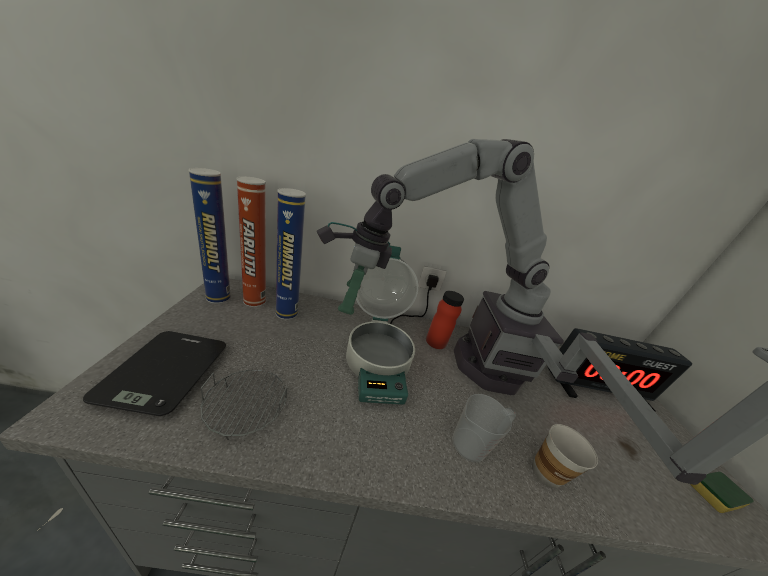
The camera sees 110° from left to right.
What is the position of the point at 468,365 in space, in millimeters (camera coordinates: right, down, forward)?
(252, 231, 806)

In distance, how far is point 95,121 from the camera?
0.78 meters

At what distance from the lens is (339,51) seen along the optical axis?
26.51 inches

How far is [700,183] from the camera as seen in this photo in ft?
2.54

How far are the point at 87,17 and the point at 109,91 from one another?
0.15m

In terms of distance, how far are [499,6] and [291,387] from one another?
101.4 cm

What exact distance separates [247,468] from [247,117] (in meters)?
0.85

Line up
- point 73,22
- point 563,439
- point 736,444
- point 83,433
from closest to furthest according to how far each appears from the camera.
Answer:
point 736,444, point 83,433, point 563,439, point 73,22

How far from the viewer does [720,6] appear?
0.60 m

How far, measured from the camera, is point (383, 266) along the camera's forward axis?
0.51 m

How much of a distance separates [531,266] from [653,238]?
21.78 inches

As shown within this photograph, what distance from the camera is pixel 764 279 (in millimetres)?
762

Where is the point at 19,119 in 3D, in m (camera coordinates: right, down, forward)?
(-1.055, -0.488, 0.784)

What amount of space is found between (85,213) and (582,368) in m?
1.69

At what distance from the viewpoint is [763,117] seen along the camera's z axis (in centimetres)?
69.4

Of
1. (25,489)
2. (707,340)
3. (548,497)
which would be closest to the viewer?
(548,497)

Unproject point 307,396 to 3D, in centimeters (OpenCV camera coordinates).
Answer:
(-18.3, 26.0, 64.8)

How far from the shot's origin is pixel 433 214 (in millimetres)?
855

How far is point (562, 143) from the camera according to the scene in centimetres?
74.4

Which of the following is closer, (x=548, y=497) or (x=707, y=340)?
(x=548, y=497)

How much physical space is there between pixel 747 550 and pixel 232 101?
5.148 feet

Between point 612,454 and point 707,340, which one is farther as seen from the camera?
point 707,340

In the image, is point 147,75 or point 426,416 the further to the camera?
point 147,75
